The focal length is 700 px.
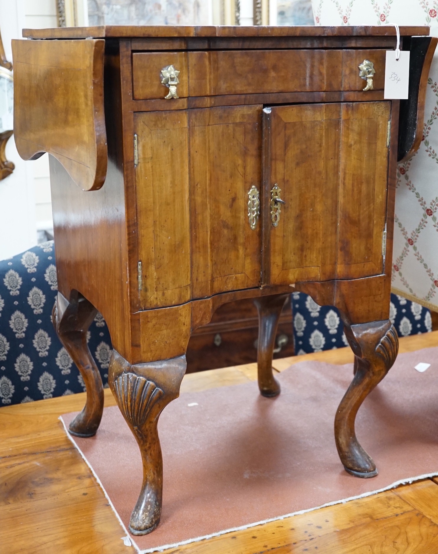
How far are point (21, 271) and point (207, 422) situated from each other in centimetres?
57

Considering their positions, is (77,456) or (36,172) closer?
(77,456)

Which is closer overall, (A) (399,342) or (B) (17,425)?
(B) (17,425)

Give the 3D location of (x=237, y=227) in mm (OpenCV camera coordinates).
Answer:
(32, -87, 1228)

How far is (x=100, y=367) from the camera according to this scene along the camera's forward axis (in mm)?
1821

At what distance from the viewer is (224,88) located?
3.78ft

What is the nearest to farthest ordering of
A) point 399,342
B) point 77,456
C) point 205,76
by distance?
point 205,76 → point 77,456 → point 399,342

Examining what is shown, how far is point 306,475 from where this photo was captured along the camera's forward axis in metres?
1.40

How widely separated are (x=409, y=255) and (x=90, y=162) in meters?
0.86

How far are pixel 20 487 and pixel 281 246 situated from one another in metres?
0.69

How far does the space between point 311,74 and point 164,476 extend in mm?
826

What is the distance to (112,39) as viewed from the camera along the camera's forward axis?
1.05m

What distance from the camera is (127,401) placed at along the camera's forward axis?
1.21 m

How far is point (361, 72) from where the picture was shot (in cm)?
125

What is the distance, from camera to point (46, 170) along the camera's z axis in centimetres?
243

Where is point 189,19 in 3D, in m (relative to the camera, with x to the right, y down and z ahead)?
(-0.10, -0.87, 2.36)

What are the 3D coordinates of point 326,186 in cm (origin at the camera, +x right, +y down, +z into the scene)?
(20, -17, 128)

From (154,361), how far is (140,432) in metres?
0.13

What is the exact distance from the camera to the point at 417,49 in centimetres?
134

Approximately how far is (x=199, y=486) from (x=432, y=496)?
45cm

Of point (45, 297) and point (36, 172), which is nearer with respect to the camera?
point (45, 297)

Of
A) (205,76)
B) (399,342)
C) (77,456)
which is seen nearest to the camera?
(205,76)

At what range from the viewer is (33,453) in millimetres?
1487
